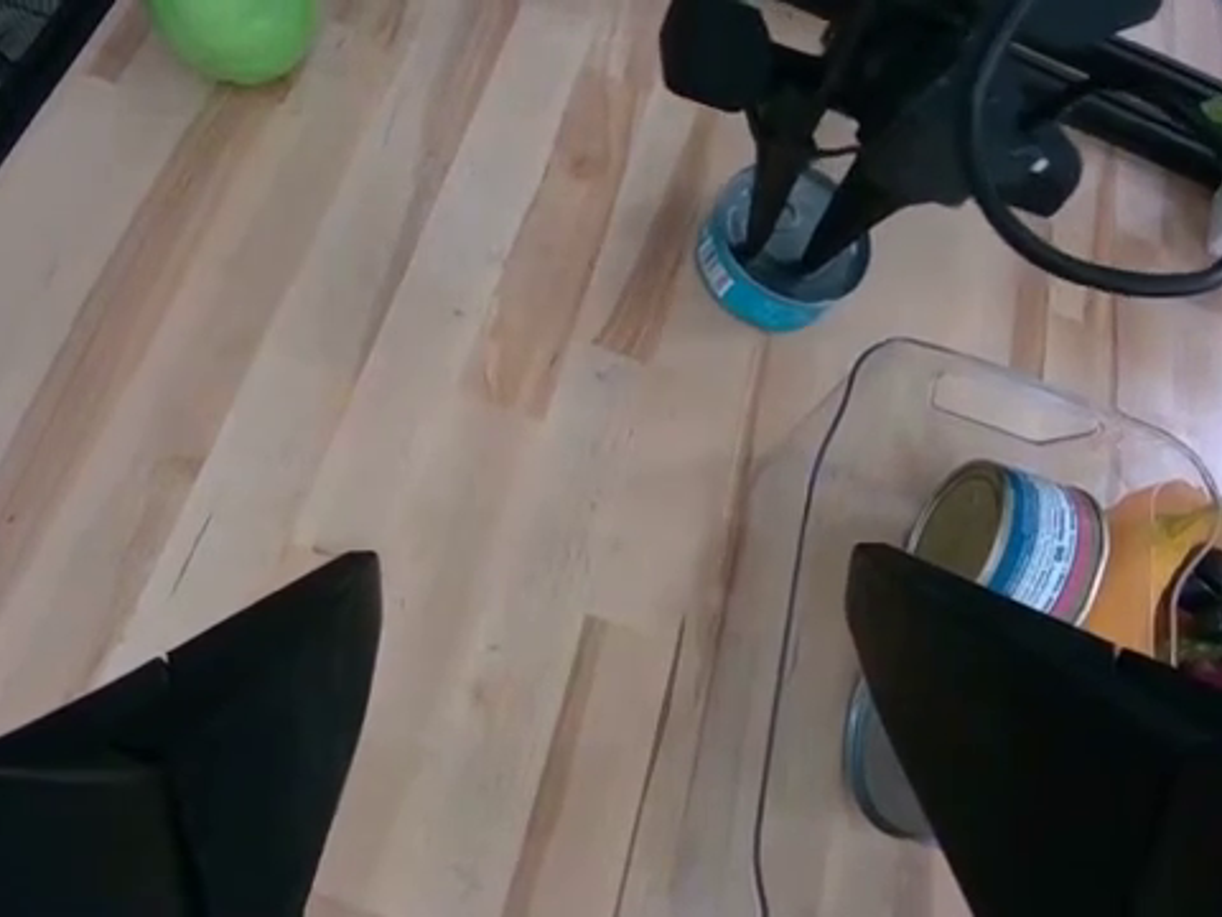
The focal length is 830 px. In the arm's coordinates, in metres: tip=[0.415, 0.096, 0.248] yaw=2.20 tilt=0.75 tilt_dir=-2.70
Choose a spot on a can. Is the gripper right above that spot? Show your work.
Can: at (1009, 526)
Spot straight below the gripper: (477, 723)
Gap right in the image ≈ 0.207 m
Gap up in the image ≈ 0.073 m
Image right, in the arm's axes = (cos(yaw), sin(yaw)) = (cos(2.20), sin(2.20)) = (-0.589, 0.808)
Image up, in the arm's axes = (-sin(yaw), cos(yaw)) = (-0.808, -0.589)
Move = gap right × image right + gap up × image up = 0.207 × (-0.589, 0.808) + 0.073 × (-0.808, -0.589) = (-0.181, 0.124) m
New position = tip + move = (0.415, 0.096) + (-0.181, 0.124) = (0.234, 0.220) m
Length of the move = √((-0.181)² + 0.124²) = 0.219 m
Lined up (within 0.02 m)? 0.219 ≥ 0.02, so no
